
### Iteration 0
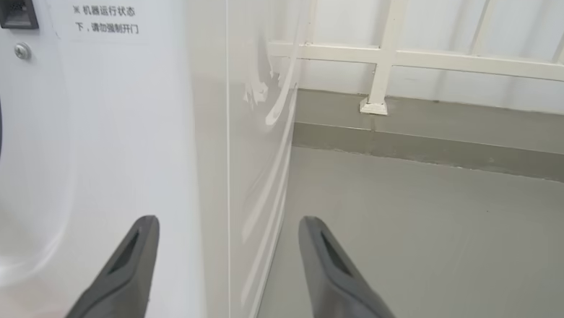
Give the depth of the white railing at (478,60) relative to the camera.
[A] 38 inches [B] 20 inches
[A]

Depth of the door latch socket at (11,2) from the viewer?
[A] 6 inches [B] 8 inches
[A]

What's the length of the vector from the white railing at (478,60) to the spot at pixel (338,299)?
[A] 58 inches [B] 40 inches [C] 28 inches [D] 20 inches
[B]


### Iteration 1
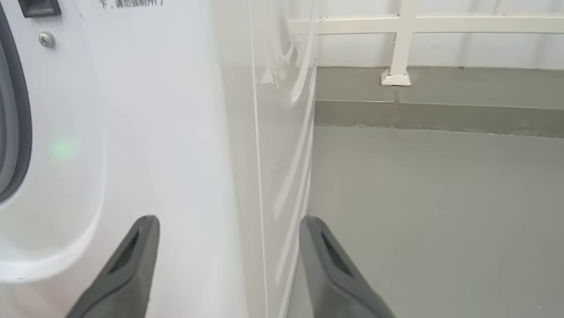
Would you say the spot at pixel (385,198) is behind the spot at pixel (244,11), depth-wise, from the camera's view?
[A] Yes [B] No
[A]

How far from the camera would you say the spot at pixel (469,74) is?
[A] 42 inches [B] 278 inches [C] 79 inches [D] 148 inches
[A]

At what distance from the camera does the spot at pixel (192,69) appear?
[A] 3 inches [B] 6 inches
[B]


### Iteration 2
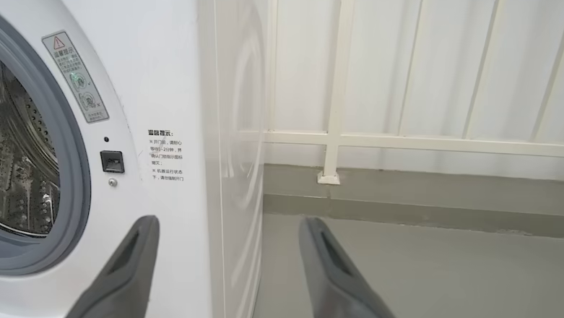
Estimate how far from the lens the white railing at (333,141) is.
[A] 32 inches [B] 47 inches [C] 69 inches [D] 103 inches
[B]

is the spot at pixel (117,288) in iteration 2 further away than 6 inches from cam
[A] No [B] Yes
[A]


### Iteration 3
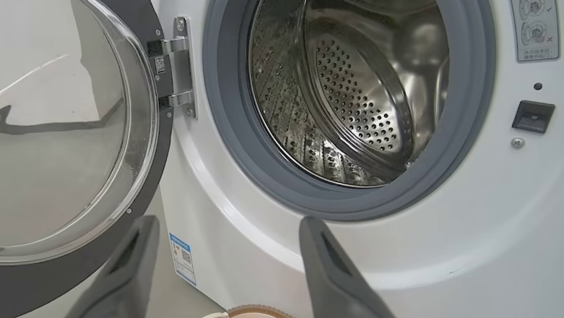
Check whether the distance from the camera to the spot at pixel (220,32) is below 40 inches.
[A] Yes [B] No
[A]


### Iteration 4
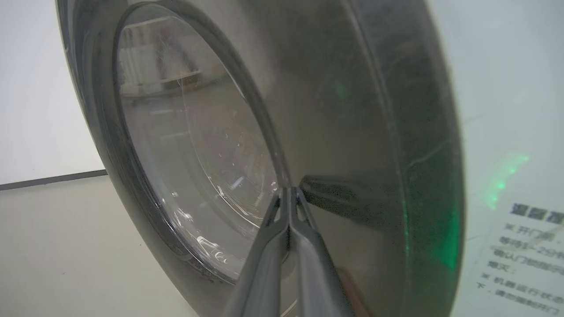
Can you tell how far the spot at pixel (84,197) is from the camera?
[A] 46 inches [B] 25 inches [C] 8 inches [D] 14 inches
[A]

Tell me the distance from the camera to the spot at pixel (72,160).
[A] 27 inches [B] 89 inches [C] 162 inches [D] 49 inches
[D]

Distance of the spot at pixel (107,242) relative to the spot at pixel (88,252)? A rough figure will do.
3 inches


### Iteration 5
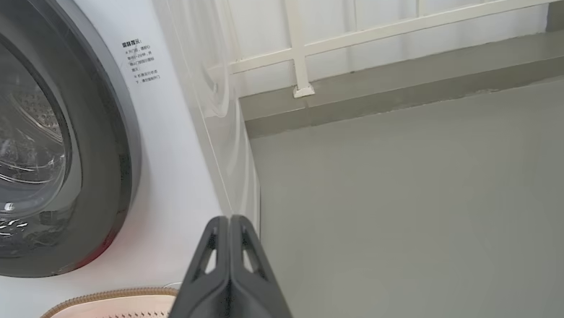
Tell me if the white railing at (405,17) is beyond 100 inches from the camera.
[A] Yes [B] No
[B]

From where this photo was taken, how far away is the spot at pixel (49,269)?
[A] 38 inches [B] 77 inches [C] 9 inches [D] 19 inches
[D]

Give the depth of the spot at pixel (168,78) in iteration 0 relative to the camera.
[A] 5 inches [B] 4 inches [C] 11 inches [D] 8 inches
[A]

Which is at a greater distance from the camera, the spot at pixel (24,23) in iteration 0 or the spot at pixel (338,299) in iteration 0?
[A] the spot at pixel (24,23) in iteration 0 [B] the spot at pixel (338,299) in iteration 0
[A]

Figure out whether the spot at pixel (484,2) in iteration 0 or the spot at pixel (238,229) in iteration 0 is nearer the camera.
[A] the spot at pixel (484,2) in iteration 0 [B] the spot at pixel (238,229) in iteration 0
[B]

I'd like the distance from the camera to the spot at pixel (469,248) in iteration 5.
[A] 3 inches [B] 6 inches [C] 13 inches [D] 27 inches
[D]

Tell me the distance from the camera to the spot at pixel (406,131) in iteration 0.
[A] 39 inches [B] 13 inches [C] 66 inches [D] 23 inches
[A]

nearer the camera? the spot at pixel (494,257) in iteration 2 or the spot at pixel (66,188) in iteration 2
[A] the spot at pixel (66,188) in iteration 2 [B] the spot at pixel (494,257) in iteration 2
[A]

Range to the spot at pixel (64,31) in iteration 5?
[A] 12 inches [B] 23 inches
[A]

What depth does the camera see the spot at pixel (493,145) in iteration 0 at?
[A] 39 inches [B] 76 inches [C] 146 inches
[A]

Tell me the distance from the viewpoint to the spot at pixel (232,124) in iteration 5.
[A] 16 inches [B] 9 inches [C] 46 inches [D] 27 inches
[D]

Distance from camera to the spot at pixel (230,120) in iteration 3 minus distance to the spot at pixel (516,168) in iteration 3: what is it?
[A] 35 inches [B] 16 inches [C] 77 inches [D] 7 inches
[D]

